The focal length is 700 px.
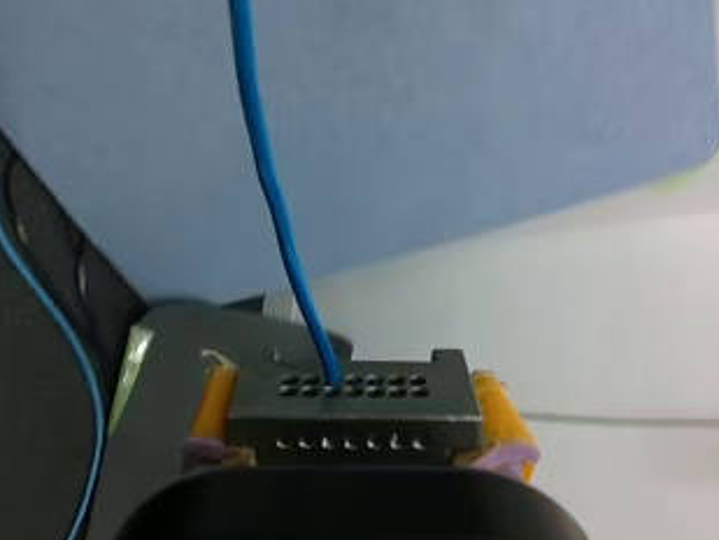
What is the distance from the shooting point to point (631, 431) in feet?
2.728

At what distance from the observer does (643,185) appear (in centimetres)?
71.3

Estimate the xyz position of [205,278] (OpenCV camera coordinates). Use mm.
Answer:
(-181, 10, 819)

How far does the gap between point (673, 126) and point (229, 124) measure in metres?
0.424

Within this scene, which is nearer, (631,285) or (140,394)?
(140,394)

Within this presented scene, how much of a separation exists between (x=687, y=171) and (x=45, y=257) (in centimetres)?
66.3

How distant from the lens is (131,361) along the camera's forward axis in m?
0.804

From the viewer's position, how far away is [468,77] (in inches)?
25.51

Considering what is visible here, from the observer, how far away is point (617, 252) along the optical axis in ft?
2.890

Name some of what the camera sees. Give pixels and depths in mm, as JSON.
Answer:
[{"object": "connector", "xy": [361, 394], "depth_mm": 116}]

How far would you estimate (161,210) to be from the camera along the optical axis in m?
0.755

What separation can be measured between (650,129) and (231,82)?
0.398 metres

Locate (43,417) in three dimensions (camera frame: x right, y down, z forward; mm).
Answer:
(-325, 152, 712)

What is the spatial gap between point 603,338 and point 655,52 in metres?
0.365

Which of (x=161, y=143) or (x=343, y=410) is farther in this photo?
(x=161, y=143)

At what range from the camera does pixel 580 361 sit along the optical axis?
865 millimetres

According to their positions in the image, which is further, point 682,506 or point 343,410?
point 682,506

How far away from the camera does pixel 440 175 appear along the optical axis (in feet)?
2.348
